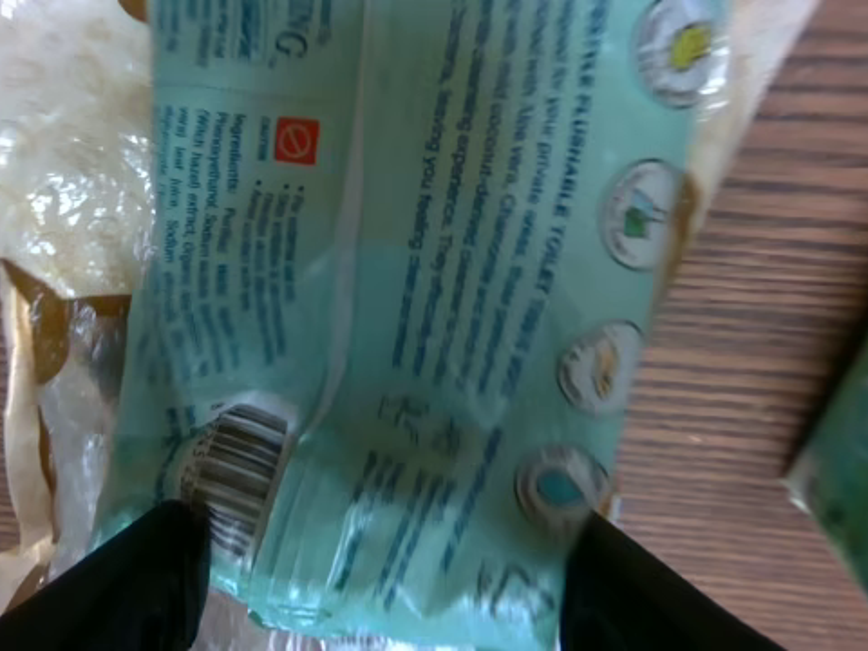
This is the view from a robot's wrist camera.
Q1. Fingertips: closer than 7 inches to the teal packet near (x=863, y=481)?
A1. Yes

